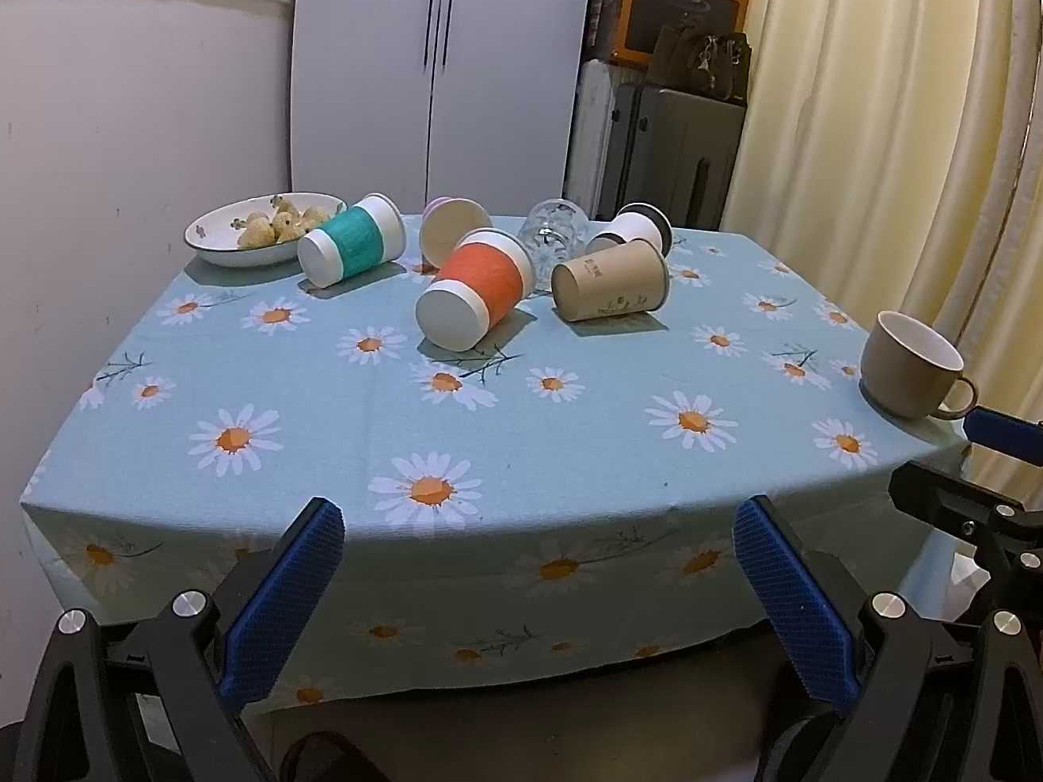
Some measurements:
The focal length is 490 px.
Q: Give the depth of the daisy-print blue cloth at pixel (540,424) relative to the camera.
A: 31.1 cm
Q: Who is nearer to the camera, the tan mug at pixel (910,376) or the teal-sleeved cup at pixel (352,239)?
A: the tan mug
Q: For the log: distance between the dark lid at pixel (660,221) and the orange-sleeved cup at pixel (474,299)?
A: 27.0 cm
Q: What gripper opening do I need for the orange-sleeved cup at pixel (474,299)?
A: 6.2 cm
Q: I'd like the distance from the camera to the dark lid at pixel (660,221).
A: 51.1 cm
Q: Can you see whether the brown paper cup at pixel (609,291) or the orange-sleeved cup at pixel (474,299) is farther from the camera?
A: the brown paper cup
